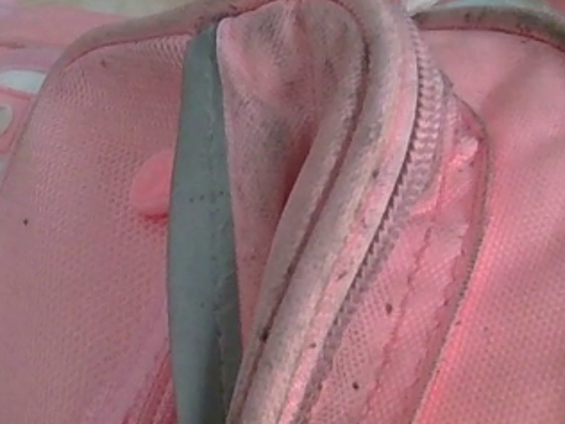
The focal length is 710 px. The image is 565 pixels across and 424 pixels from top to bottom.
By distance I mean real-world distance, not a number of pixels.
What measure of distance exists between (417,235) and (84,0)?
36.3 cm

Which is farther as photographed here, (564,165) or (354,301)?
(564,165)

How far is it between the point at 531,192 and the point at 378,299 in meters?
0.034

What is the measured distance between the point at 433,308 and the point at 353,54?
41 mm

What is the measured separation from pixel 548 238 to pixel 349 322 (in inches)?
1.43

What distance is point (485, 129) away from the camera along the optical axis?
0.132 meters

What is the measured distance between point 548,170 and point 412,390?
45mm

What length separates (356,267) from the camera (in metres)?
0.097

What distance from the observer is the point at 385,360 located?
10.6cm

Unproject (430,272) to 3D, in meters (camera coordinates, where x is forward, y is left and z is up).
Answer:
(0.115, -0.024, -0.010)

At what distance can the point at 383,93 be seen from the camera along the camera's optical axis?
102mm

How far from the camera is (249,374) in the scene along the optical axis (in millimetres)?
85

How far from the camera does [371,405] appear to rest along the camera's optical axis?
0.102m

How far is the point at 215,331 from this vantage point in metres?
0.100

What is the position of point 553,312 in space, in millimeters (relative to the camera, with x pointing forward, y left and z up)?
(109, -41, -15)

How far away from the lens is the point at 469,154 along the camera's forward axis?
0.128 m

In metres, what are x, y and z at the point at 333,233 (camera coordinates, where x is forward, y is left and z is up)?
(0.094, -0.007, -0.003)

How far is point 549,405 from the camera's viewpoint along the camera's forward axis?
10.2 centimetres
